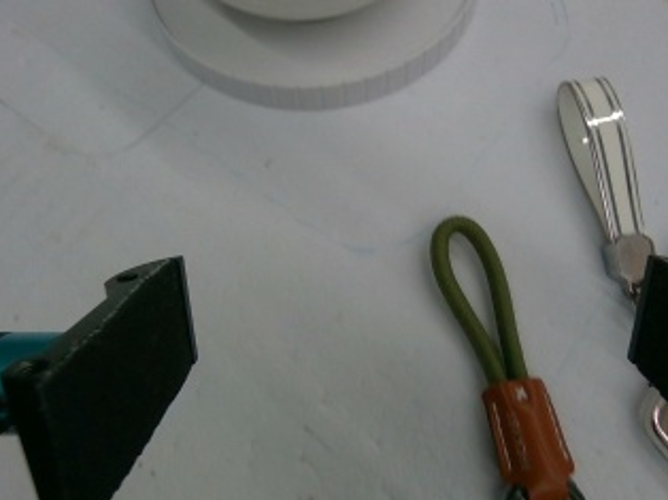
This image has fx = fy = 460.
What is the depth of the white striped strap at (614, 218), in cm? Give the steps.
Actual size ≈ 9.3 cm
Edge pixels: (583, 79), (633, 299)
Size in pixels = √((633 - 583)² + (299 - 79)²) = 226 px
Depth = focal length · actual size / size in pixels = 460 · 9.3 / 226 = 18.9 cm
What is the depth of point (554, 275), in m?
0.185
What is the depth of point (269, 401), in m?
0.171
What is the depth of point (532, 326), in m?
0.178
